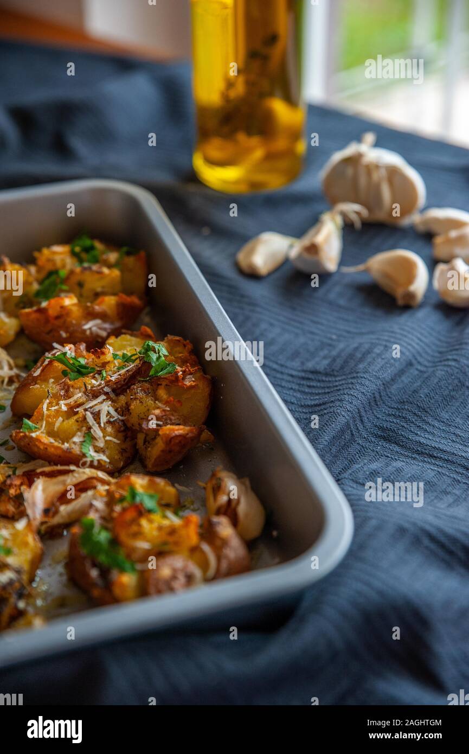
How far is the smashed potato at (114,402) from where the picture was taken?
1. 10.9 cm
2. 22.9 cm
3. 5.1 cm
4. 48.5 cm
4.
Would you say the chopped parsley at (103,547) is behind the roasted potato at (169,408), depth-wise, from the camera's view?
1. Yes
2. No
2.
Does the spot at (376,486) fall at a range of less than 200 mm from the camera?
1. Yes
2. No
2.
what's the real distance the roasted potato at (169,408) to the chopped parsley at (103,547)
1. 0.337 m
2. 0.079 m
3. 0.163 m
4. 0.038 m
2.
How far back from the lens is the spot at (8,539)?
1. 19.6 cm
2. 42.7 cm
2.
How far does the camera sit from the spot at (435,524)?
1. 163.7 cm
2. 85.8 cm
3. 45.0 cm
3.
